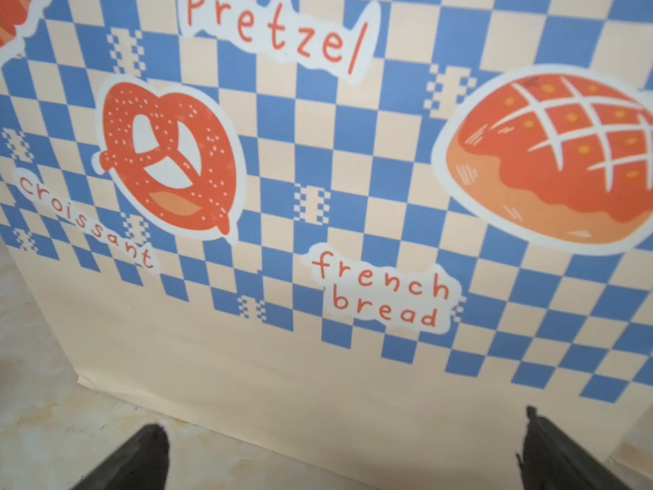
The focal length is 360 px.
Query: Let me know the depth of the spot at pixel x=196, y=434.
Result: 214 millimetres
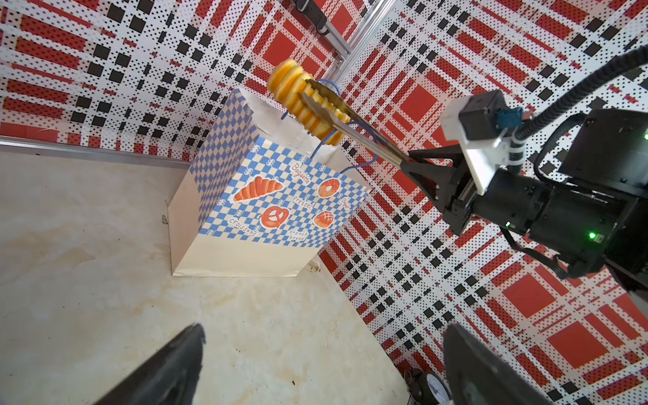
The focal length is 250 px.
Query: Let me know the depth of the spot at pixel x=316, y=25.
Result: 574 millimetres
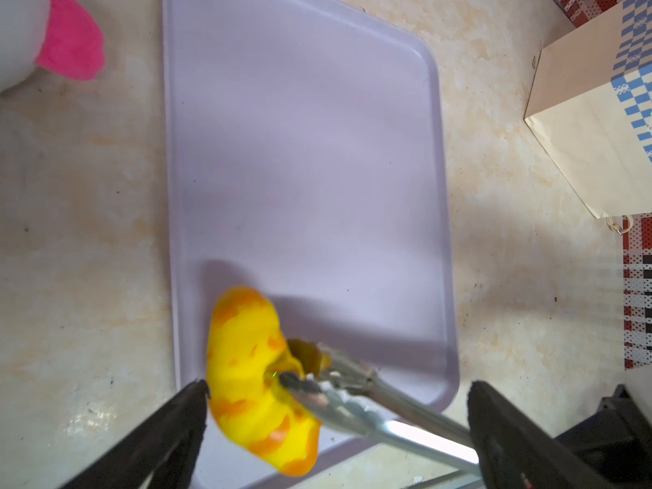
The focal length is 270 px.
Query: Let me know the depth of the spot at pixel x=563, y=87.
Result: 372 millimetres
